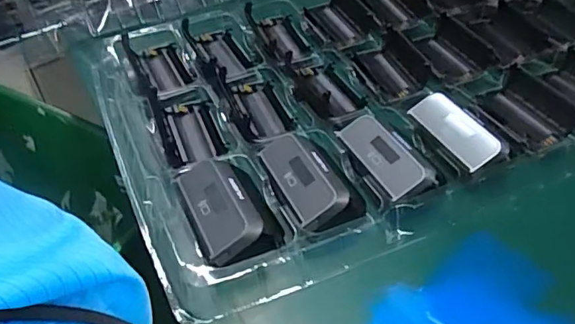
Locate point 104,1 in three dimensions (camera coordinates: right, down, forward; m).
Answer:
(-0.184, -0.161, 0.526)

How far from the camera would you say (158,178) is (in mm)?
347

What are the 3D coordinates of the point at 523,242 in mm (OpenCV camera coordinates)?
(144, 49, 305)

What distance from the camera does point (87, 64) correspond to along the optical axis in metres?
0.482

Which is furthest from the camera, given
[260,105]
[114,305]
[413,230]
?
[260,105]

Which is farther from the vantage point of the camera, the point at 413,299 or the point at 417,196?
the point at 417,196

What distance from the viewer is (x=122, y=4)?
0.531m

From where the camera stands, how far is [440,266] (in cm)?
30.1

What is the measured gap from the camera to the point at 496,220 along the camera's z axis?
0.325m

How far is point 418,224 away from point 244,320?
122 millimetres

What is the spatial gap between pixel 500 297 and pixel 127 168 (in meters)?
0.256

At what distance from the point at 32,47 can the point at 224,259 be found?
35.6cm

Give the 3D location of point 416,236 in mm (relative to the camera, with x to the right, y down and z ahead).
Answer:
(80, 46, 313)

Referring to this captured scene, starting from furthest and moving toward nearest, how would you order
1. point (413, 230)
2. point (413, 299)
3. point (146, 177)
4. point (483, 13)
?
point (483, 13)
point (146, 177)
point (413, 230)
point (413, 299)

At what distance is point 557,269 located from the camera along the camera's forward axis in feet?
0.946

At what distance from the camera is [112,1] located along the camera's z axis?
0.525 metres

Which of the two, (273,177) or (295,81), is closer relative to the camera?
(273,177)

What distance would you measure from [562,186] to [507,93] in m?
0.094

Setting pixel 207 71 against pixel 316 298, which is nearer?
pixel 316 298

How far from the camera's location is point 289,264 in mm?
302

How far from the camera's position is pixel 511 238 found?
0.309 m

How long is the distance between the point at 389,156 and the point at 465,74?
0.439 feet

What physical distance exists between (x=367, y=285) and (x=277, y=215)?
0.071 meters
